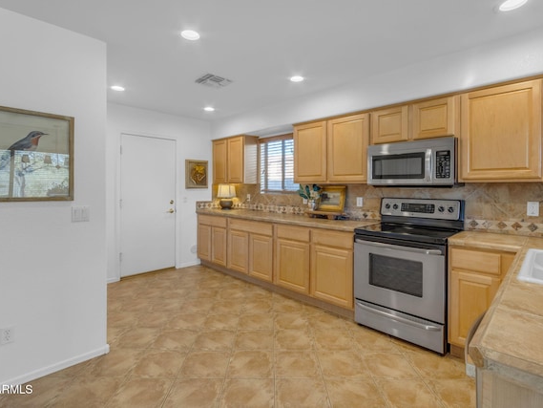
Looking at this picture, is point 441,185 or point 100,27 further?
point 441,185

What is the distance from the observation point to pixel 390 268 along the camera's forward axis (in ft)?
8.53

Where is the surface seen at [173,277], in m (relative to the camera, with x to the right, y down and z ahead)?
(-1.42, 1.06, 4.26)

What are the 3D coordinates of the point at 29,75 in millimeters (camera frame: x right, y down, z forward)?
(-1630, -860, 1969)

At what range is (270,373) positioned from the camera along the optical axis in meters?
2.08

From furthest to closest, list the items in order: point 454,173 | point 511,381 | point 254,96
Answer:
point 254,96
point 454,173
point 511,381

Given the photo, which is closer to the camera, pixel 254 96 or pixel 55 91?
pixel 55 91

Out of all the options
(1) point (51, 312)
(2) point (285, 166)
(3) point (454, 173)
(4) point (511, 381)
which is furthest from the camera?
(2) point (285, 166)

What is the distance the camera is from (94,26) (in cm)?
211

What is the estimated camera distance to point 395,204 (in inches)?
122

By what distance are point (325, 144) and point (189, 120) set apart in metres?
2.50

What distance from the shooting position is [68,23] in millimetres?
2058

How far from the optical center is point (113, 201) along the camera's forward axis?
13.3 feet

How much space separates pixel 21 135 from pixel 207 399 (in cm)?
208

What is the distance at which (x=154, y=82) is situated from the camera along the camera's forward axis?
3.21 meters

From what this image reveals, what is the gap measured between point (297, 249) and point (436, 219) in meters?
1.44

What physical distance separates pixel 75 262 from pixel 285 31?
2.32 metres

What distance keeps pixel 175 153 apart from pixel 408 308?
3.82 metres

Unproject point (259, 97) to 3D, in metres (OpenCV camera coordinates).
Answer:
(-0.16, -1.35, 3.75)

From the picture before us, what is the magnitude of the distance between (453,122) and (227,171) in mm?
3212

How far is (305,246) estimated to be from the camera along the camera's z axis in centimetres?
328

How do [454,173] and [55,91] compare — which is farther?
[454,173]

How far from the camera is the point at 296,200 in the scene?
426cm
